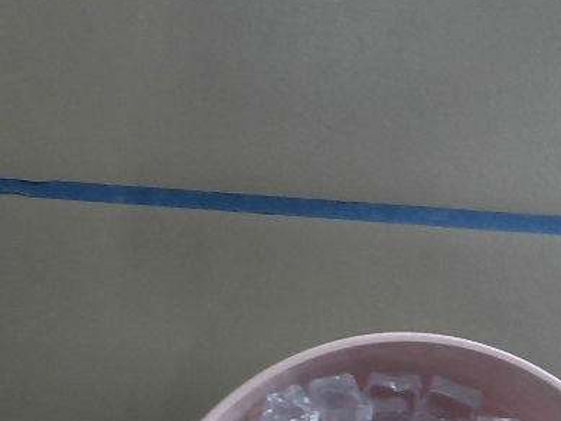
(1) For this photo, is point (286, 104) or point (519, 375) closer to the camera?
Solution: Point (519, 375).
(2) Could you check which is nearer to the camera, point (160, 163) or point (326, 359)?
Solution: Point (326, 359).
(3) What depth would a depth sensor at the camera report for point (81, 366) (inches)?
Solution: 13.4in.
